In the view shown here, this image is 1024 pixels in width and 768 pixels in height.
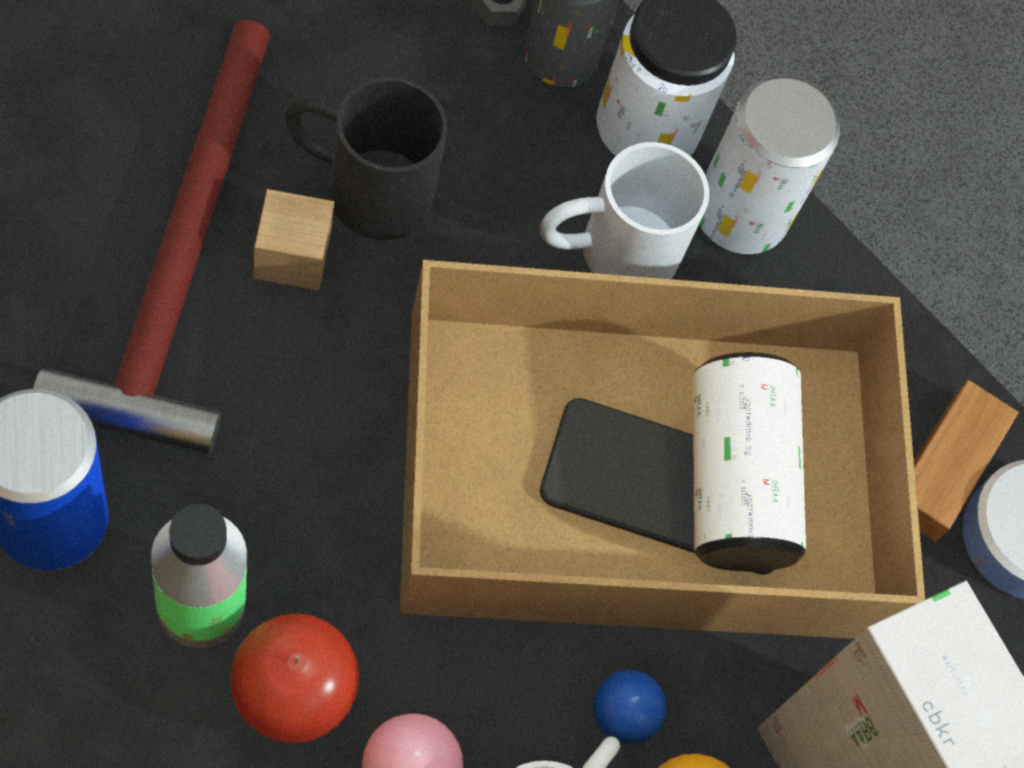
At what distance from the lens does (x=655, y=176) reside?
3.917 feet

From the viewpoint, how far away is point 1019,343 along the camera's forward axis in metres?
2.026

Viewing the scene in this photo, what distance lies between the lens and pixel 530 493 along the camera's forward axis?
3.732 feet

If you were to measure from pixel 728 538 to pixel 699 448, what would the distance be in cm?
6.5

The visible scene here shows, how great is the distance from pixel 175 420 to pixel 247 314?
98 millimetres

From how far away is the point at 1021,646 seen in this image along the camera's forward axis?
114.5 cm

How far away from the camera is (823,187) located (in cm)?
207.4

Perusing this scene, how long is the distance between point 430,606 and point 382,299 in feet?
0.699

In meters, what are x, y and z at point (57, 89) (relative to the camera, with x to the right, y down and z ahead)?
(-0.300, -0.194, 1.211)

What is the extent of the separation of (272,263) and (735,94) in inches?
42.19

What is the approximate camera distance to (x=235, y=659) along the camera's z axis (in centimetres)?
102.8

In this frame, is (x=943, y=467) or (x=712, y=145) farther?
(x=712, y=145)

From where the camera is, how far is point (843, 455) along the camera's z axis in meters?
1.179

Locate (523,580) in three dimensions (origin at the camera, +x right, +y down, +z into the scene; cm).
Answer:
(0.7, 11.1, 103.7)

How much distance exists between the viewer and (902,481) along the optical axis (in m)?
1.108

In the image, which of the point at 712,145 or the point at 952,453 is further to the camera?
the point at 712,145

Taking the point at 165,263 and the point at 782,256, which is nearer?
the point at 165,263
